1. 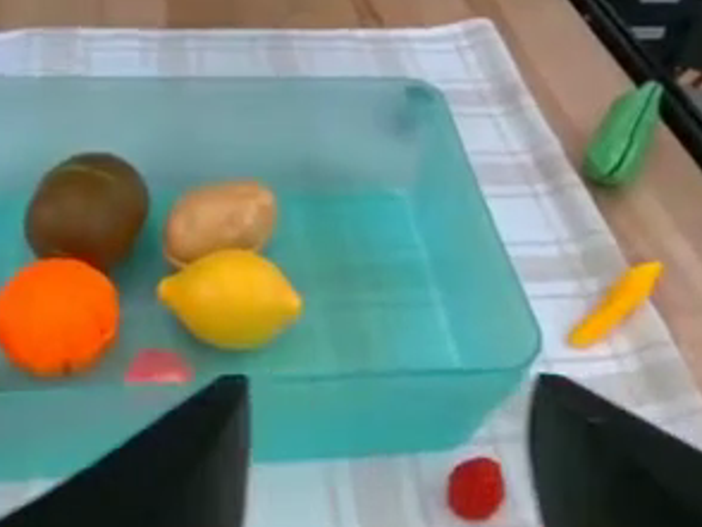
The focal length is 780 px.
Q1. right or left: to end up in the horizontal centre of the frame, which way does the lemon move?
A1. Right

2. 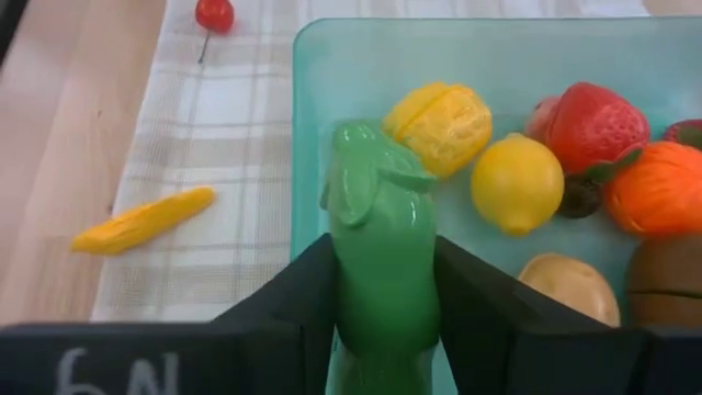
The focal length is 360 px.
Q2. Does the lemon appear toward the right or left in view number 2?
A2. Right

